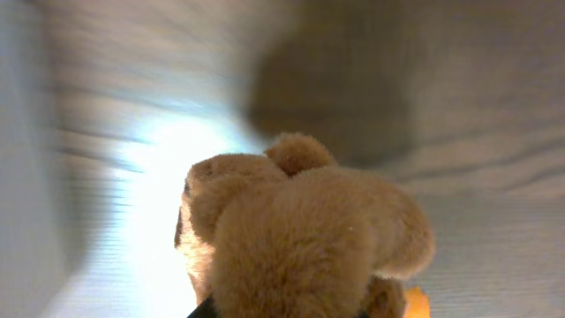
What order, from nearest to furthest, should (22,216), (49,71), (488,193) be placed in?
(49,71) → (22,216) → (488,193)

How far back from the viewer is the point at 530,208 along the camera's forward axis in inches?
8.65

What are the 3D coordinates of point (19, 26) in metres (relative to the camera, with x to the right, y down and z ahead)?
(-0.140, -0.071, 0.154)

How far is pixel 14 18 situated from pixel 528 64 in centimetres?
30.1

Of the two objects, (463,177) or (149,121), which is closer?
(149,121)

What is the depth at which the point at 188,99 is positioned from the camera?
6.86 inches

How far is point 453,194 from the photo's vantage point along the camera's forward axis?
8.31 inches

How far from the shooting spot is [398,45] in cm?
17.1

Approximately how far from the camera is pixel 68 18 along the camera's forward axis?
155 mm

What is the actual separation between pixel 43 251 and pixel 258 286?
0.222 metres

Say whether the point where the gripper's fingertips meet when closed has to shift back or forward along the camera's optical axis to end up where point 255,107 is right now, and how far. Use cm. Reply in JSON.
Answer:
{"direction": "forward", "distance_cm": 8.4}

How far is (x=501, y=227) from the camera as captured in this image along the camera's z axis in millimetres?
225

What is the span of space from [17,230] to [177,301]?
12.4cm

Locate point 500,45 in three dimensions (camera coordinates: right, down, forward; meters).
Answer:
(0.135, -0.069, 0.174)

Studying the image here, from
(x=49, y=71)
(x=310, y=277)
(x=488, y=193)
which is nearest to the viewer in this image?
(x=310, y=277)

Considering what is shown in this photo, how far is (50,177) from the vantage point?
0.609 ft

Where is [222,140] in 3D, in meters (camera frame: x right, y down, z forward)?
(-0.037, -0.011, 0.185)

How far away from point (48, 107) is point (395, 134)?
0.709 ft

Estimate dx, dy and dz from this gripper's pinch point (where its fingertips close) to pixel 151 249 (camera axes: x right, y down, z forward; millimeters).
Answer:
(-96, 34, 118)

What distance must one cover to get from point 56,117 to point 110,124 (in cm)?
3.1

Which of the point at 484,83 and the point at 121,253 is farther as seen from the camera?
the point at 121,253

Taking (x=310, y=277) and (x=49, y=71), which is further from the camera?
(x=49, y=71)

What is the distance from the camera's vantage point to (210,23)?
160 millimetres

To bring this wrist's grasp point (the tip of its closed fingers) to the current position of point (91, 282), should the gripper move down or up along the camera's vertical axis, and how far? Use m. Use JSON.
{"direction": "down", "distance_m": 0.062}

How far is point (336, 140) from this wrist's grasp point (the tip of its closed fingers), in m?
0.113

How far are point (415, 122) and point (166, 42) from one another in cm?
16.2

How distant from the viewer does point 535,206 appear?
21.9 centimetres
